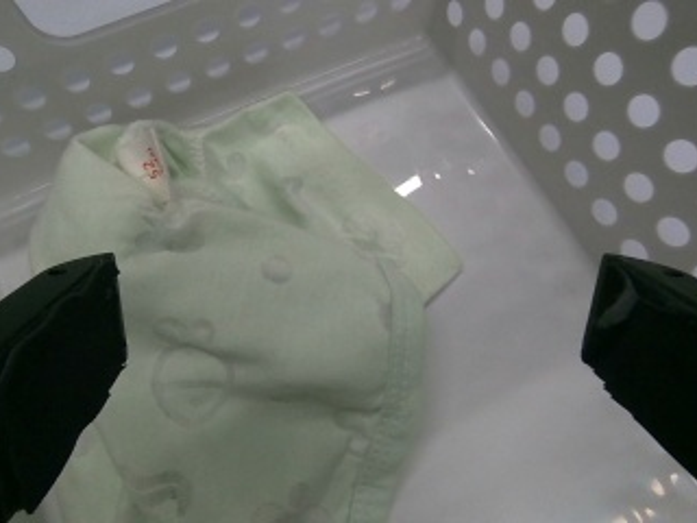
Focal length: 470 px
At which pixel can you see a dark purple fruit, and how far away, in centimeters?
I'd need a view that shows the dark purple fruit, and this one doesn't.

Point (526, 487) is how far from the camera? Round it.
The camera is 15 centimetres from point (526, 487).

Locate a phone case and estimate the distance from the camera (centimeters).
I can't see the phone case here.

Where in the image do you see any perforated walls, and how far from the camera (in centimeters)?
(619, 120), 13 centimetres

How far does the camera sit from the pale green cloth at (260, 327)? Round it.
Looks like 13 centimetres.

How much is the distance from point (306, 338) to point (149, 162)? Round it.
The distance is about 7 centimetres.

